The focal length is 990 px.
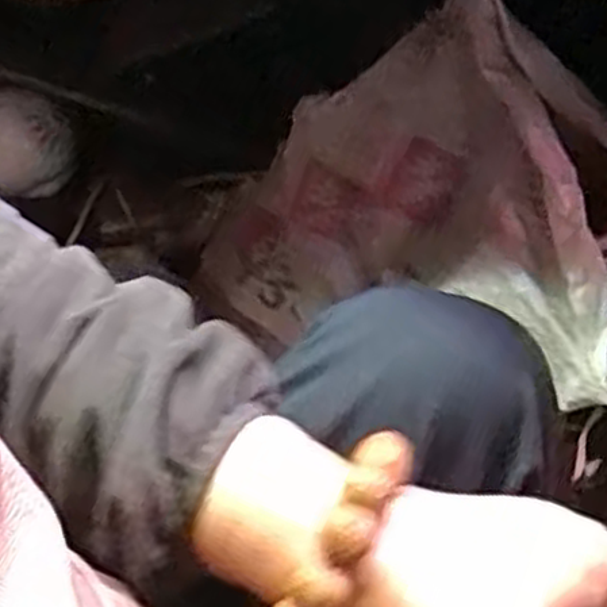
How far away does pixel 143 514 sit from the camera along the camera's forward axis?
0.338 metres

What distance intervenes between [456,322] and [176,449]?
0.555ft

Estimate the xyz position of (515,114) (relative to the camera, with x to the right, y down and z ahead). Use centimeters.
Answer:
(18.7, -16.7, 84.5)

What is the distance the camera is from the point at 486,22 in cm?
85.6

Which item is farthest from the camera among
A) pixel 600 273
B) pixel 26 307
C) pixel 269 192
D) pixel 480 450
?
pixel 269 192

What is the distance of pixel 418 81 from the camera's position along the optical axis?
34.39 inches

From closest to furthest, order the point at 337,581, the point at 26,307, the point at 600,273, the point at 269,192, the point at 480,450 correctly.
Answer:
the point at 337,581, the point at 26,307, the point at 480,450, the point at 600,273, the point at 269,192

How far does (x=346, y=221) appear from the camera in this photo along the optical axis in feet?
2.757

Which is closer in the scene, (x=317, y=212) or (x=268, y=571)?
(x=268, y=571)

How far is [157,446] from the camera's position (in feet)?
1.125

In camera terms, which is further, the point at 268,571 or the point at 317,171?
the point at 317,171

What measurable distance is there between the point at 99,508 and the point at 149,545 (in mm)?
21

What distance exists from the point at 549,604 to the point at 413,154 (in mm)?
596

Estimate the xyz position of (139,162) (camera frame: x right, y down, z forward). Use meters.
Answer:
(-0.192, -0.168, 1.173)

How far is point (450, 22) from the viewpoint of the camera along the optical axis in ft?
2.830

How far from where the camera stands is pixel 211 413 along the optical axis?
352 mm

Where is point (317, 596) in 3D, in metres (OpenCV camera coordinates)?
(0.005, 0.090, 0.320)

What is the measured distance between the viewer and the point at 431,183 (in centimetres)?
87.2

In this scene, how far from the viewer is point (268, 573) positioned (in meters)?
0.338

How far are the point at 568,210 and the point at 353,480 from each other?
52.7 centimetres

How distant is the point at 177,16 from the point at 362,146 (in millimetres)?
362

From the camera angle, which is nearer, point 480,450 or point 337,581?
point 337,581

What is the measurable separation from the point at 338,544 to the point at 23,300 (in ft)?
0.469
